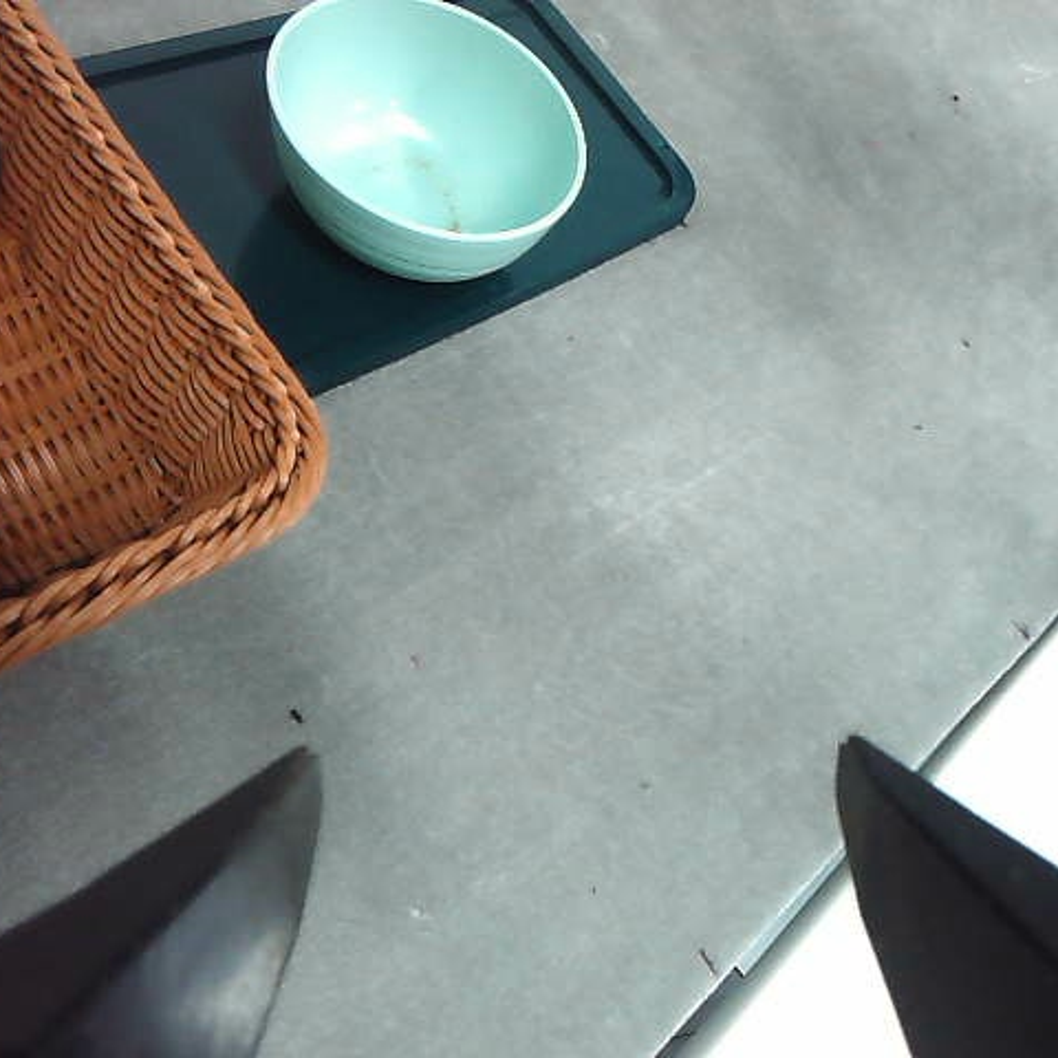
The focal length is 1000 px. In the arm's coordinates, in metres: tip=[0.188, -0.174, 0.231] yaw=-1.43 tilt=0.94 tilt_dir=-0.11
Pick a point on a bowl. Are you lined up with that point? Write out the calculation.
Bowl: at (430, 142)
Where the gripper would land if lowered straight down: (358, 984)
Offset right in the picture: about -0.010 m (measured parallel to the ground, though from here the point appears right of the landing spot)
Offset up in the picture: about 0.332 m
Picture right, in the arm's axes = (cos(yaw), sin(yaw)) = (cos(-1.43), sin(-1.43)) = (0.140, -0.990)
Picture up, in the arm's axes = (-sin(yaw), cos(yaw)) = (0.990, 0.140)
Move = offset right * picture right + offset up * picture up = -0.010 * (0.140, -0.990) + 0.332 * (0.990, 0.140) = (0.327, 0.056) m
Target = tip + move = (0.188, -0.174) + (0.327, 0.056) = (0.515, -0.118) m
Length of the move = sqrt(0.327^2 + 0.056^2) = 0.332 m
Lined up (within 0.02 m)? 0.332 >= 0.02, so no
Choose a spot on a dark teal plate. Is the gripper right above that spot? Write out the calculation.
Dark teal plate: at (186, 98)
Where the gripper would land if lowered straight down: (358, 984)
Offset right in the picture: about -0.109 m
Offset up in the picture: about 0.322 m
Picture right, in the arm's axes = (cos(yaw), sin(yaw)) = (cos(-1.43), sin(-1.43)) = (0.140, -0.990)
Picture up, in the arm's axes = (-sin(yaw), cos(yaw)) = (0.990, 0.140)
Move = offset right * picture right + offset up * picture up = -0.109 * (0.140, -0.990) + 0.322 * (0.990, 0.140) = (0.304, 0.153) m
Target = tip + move = (0.188, -0.174) + (0.304, 0.153) = (0.492, -0.021) m
Length of the move = sqrt(0.304^2 + 0.153^2) = 0.340 m
Lined up (within 0.02 m)? 0.340 >= 0.02, so no
